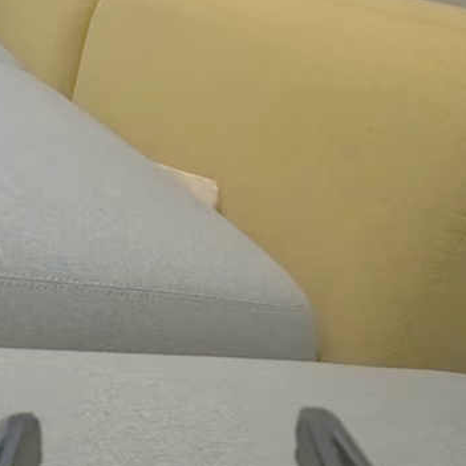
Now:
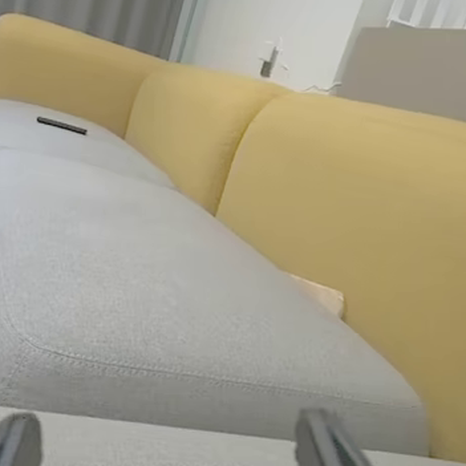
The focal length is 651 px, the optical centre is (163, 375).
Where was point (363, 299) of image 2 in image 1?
[239, 187]
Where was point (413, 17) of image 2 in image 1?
out of view
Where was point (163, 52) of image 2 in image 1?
out of view
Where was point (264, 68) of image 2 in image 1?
out of view
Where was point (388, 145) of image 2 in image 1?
[260, 8]
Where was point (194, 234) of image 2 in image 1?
[44, 115]
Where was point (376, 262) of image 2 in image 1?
[251, 144]
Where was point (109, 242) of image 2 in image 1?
out of view
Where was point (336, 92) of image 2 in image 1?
out of view
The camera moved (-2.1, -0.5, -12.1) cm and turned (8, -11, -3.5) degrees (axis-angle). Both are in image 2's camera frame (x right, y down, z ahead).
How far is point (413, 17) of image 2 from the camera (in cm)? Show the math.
In image 1: out of view, so can't triangulate
Depth by eye: about 177.1 cm
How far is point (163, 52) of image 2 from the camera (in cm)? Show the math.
In image 1: out of view, so can't triangulate
Depth by eye: about 359.6 cm
